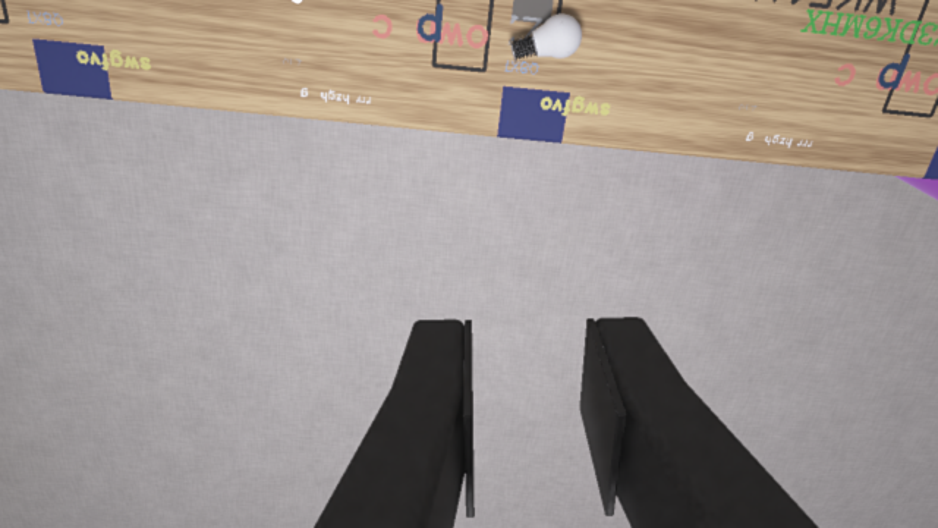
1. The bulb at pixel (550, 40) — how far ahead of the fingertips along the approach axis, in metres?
about 0.283 metres
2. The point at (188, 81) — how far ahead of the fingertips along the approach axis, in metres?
about 0.306 metres
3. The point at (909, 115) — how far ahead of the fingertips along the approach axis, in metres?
about 0.305 metres
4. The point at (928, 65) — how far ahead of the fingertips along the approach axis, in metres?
about 0.305 metres
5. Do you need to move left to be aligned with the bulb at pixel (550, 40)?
no
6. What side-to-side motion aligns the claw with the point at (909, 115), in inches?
right: 10.5 inches
